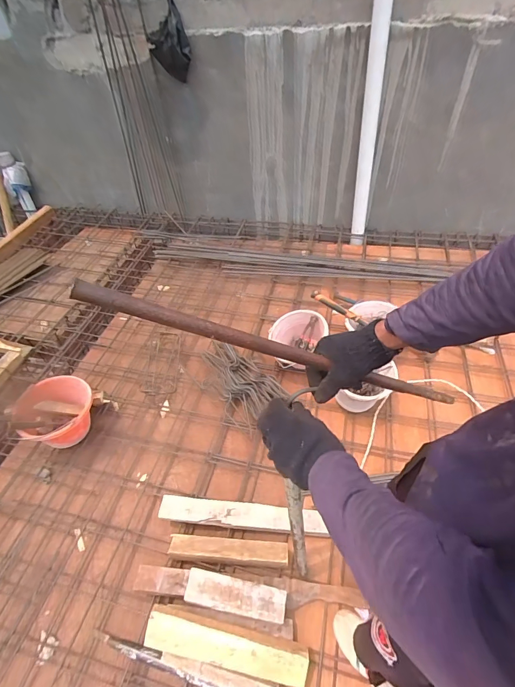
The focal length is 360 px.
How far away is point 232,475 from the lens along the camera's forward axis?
4.165 feet

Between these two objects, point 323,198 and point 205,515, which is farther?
point 323,198

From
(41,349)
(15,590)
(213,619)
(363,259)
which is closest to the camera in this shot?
(213,619)

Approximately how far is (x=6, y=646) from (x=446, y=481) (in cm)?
131.1

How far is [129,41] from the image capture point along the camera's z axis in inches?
83.72

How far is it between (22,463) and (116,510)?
18.49 inches

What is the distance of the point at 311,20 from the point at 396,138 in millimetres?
684

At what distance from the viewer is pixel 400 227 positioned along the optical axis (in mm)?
2242

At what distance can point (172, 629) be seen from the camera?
2.909ft

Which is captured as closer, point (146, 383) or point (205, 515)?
point (205, 515)

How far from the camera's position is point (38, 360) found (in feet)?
5.732

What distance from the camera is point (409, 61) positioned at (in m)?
1.755

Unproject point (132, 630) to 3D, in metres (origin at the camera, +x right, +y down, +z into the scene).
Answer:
(-0.351, 0.805, 1.022)

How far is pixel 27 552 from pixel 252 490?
2.469 ft

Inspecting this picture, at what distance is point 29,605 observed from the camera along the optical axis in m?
1.079

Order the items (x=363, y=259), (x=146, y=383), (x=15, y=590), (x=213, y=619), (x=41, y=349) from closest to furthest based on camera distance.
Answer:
(x=213, y=619), (x=15, y=590), (x=146, y=383), (x=41, y=349), (x=363, y=259)

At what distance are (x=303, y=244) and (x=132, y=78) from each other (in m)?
1.373

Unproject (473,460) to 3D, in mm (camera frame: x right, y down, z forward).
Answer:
(205, 111, 345)

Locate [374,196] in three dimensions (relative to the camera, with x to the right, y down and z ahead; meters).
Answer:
(0.688, -0.866, 2.141)

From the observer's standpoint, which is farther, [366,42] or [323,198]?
[323,198]

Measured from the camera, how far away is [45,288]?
2.245 m

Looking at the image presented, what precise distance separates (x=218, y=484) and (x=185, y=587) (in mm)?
312

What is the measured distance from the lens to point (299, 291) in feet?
6.380
